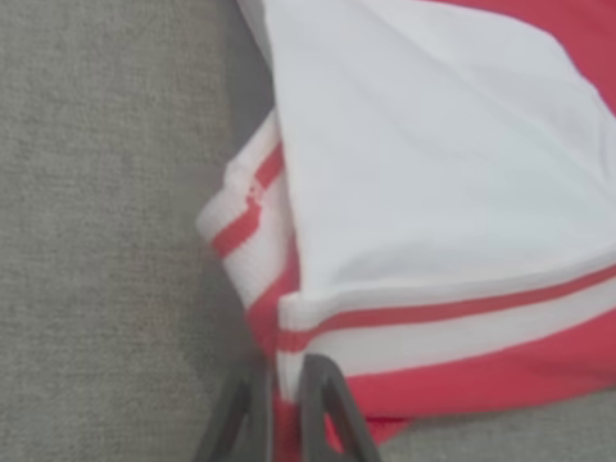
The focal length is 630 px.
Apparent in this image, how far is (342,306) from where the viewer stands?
0.128 meters

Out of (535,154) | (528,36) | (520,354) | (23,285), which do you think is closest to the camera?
(23,285)

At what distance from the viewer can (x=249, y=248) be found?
0.129m

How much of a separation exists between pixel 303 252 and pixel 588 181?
102 millimetres

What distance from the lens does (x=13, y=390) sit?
11.1cm

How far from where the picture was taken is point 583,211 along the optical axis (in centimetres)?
17.8

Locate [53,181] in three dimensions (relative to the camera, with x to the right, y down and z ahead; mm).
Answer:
(-54, -10, 136)

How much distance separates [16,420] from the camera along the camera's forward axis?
10.9 cm

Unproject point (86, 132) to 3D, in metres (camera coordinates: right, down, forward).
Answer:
(-0.050, -0.022, 0.145)

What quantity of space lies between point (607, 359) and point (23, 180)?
0.503ft

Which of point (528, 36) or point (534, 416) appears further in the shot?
point (528, 36)

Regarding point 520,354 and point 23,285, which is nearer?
point 23,285

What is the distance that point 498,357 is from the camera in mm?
152

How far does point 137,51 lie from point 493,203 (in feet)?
0.319

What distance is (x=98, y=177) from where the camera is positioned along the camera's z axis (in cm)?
14.0

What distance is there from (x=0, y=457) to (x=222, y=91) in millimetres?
102

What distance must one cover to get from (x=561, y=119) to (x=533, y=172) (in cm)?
3.0

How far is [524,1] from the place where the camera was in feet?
0.807

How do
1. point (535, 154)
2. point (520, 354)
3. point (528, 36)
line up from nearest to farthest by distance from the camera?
point (520, 354), point (535, 154), point (528, 36)

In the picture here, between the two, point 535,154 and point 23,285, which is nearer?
point 23,285

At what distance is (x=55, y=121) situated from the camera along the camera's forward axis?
0.144m

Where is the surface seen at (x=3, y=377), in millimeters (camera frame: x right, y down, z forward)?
(-56, 27, 112)

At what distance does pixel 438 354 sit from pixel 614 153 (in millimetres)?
100
